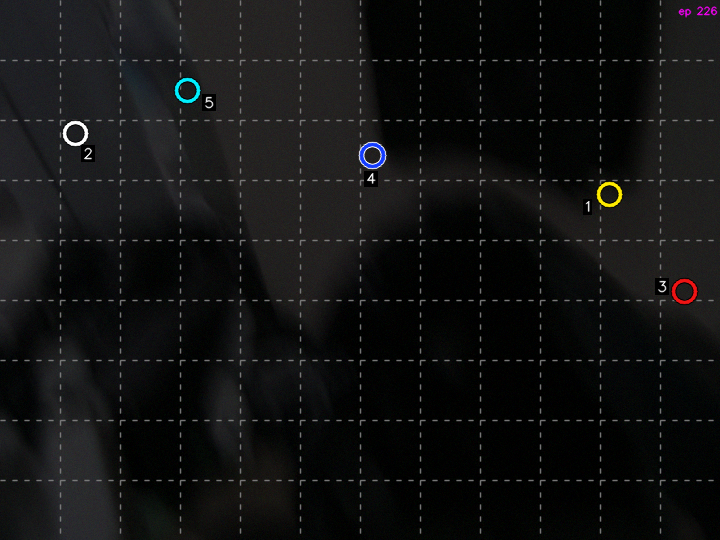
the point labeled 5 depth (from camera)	1036 mm
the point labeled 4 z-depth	577 mm
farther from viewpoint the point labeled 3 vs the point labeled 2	The point labeled 2
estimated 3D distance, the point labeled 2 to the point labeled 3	1421 mm
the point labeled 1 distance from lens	421 mm
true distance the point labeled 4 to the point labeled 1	318 mm
